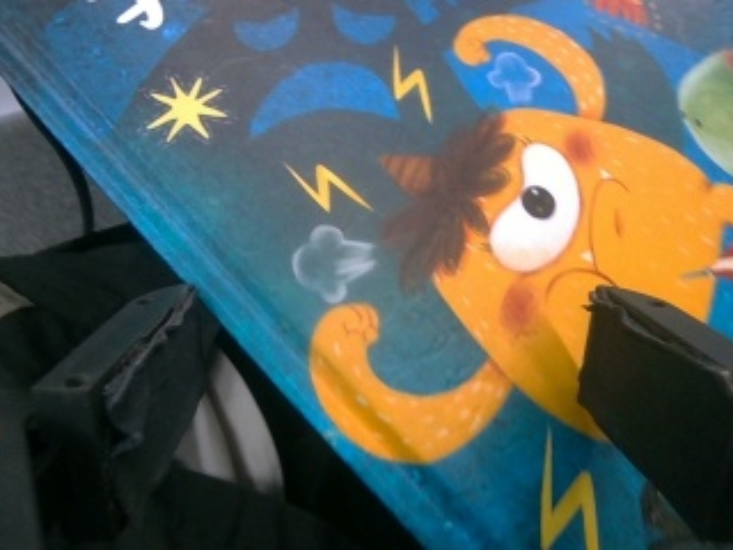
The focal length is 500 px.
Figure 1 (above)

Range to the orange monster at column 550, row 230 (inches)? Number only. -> 4.9
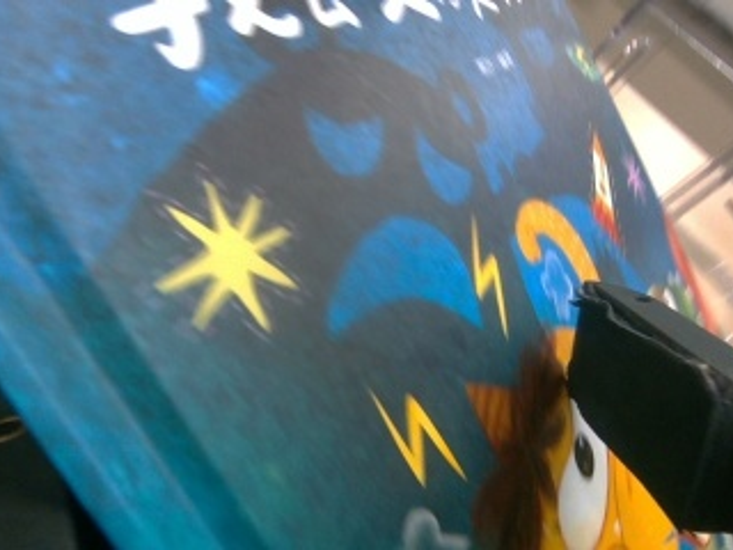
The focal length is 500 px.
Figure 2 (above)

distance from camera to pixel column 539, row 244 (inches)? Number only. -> 4.4
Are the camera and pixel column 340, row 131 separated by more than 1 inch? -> yes
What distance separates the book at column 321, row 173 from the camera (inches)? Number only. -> 2.9
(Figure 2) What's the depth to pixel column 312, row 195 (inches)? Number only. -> 2.8
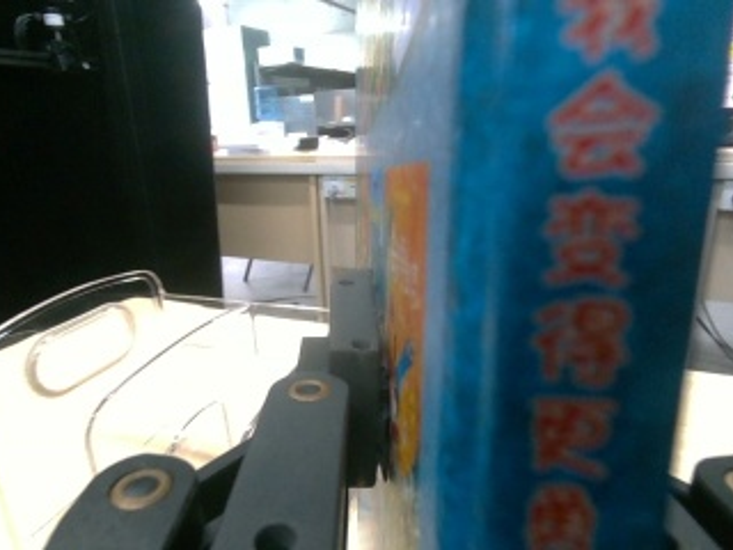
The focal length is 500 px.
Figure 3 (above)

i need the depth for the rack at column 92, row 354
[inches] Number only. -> 11.8
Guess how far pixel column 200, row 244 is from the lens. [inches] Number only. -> 60.7
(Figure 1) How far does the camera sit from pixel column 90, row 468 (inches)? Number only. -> 2.3
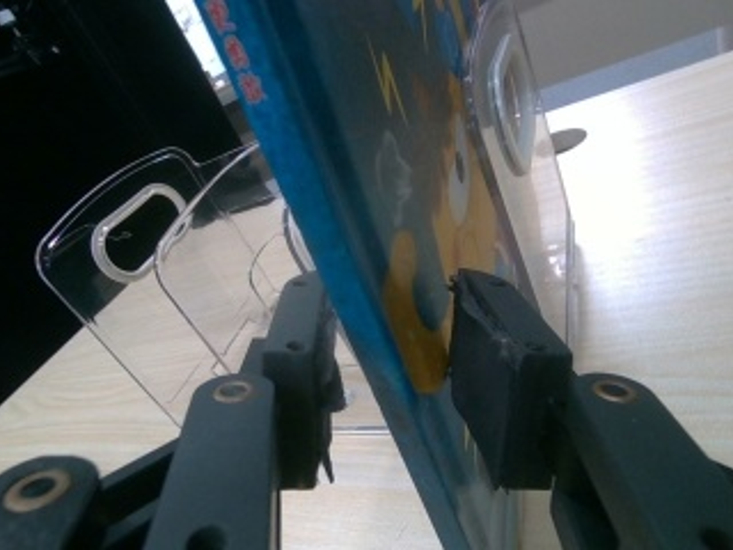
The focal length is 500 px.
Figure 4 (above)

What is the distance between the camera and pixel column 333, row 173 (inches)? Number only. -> 2.4
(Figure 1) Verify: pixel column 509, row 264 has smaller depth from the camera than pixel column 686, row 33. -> yes
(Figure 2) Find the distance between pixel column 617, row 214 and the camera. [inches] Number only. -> 6.1
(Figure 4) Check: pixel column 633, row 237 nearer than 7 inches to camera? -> no
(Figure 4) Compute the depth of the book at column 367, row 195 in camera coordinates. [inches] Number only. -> 2.6
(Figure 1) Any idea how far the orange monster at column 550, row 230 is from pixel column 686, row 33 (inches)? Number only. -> 4.1
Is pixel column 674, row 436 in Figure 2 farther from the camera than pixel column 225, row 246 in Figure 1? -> no
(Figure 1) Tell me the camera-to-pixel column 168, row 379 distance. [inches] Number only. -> 3.0
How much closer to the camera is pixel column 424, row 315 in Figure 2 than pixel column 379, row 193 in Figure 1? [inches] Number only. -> 1.5
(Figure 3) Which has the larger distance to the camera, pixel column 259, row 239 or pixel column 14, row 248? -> pixel column 259, row 239
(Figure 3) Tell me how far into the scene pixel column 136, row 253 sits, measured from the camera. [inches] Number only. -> 58.3
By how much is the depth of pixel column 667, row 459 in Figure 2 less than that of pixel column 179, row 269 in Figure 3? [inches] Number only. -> 57.4
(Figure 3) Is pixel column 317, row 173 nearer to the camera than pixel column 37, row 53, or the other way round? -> pixel column 37, row 53
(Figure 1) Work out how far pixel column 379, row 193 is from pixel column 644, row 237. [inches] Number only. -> 2.8
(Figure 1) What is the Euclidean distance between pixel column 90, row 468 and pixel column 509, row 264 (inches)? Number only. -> 3.6
